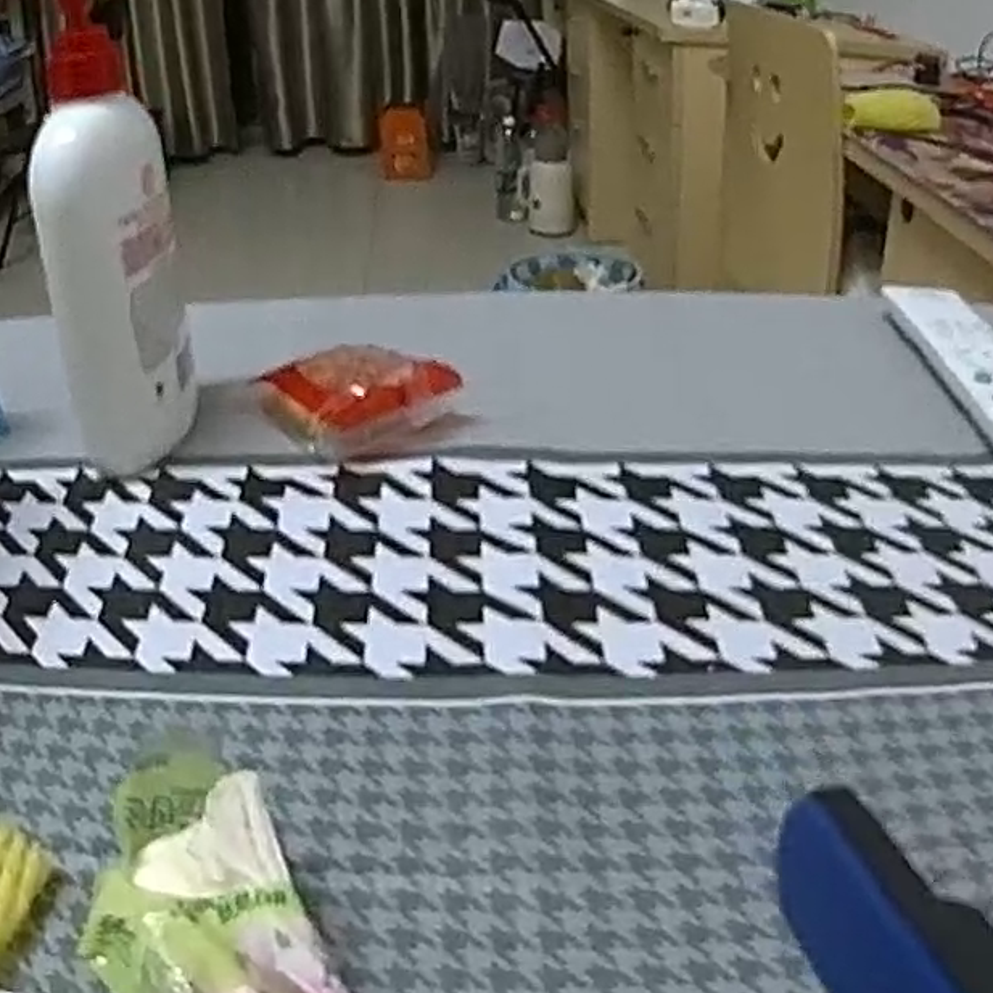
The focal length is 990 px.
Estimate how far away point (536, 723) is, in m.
0.225
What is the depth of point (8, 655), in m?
0.256
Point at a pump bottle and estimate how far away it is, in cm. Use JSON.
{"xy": [110, 266], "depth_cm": 28.9}
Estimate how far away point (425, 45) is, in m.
2.918
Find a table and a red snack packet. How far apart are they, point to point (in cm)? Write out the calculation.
Table: at (528, 605), depth: about 26.1 cm
Red snack packet: at (358, 393), depth: about 32.4 cm
Offset in the image plane: about 7.9 cm
Depth offset = 32.4 - 26.1 = 6.3 cm
Distance = sqrt(offset in the image plane^2 + depth offset^2) = sqrt(7.9^2 + 6.3^2) = 10.1 cm
